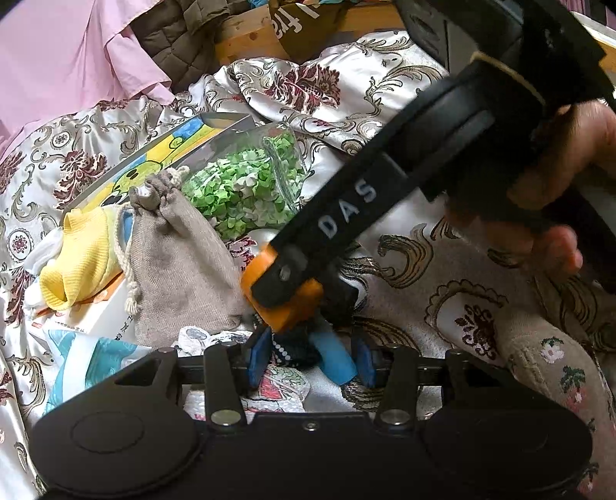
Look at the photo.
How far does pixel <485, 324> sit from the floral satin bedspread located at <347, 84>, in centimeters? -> 38.8 centimeters
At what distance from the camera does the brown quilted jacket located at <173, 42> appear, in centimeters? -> 65.8 centimeters
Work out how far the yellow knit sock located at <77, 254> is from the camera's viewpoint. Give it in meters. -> 0.159 meters
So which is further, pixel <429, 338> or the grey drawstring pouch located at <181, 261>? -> the grey drawstring pouch located at <181, 261>
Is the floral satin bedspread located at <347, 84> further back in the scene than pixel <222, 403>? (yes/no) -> yes
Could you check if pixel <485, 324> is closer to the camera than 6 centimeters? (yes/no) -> no
